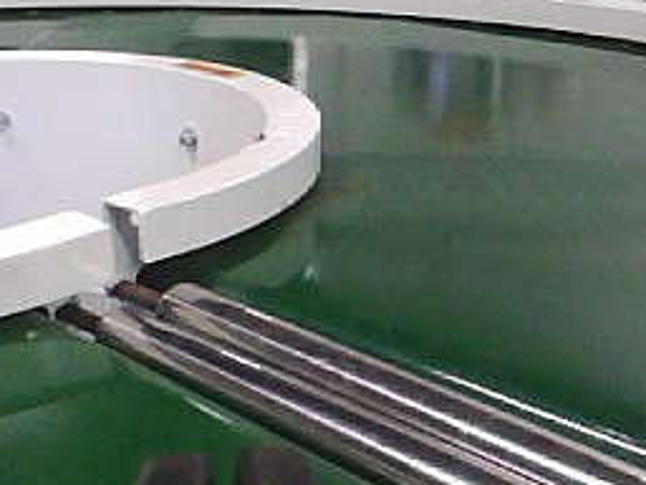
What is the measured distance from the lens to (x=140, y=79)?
1.093 meters

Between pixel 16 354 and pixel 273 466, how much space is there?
1.660ft

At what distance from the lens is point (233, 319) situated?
0.655 m

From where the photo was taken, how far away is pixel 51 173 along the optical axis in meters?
1.143

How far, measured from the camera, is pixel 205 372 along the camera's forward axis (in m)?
0.592

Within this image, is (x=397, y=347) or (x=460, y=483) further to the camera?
(x=397, y=347)

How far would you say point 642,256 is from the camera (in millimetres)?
740

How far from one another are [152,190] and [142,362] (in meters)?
0.138

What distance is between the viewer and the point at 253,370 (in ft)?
1.949

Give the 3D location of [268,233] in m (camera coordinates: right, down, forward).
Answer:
(-0.034, -0.005, 0.790)

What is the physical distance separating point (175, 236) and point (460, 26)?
2.771 feet

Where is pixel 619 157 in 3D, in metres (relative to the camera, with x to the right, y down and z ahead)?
(0.216, -0.062, 0.938)

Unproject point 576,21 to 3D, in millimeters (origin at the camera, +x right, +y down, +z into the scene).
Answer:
(281, -246, 1417)

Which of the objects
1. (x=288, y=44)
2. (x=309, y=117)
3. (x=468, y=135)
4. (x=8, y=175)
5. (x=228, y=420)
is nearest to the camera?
(x=228, y=420)

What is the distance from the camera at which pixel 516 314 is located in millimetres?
657

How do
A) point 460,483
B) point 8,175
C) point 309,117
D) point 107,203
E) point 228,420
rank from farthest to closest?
1. point 8,175
2. point 309,117
3. point 107,203
4. point 228,420
5. point 460,483

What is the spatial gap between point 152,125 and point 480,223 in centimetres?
39.7

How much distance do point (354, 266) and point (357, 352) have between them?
125mm

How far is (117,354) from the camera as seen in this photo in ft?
1.983

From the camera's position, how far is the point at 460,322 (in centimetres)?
65.1

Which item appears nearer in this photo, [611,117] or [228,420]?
[228,420]

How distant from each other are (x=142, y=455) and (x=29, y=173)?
0.685 meters
